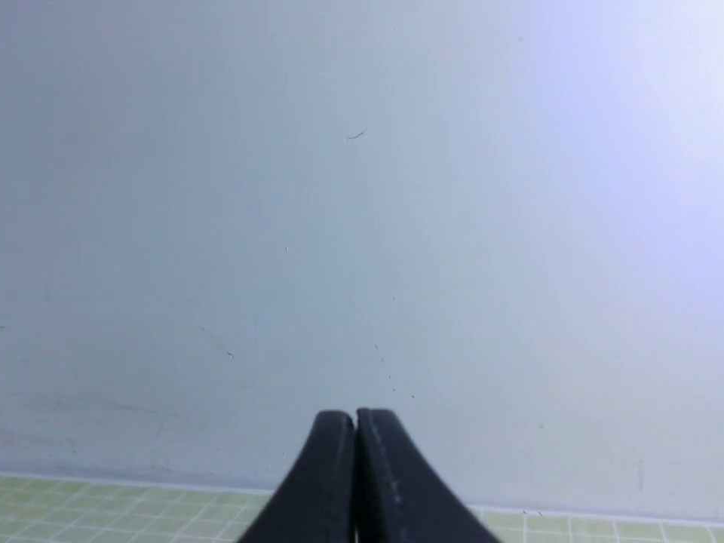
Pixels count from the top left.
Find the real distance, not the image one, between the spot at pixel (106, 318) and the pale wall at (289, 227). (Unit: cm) 29.7
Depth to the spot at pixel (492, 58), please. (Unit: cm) 76.9
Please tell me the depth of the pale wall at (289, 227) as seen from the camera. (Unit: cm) 84.8
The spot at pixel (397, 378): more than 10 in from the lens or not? yep
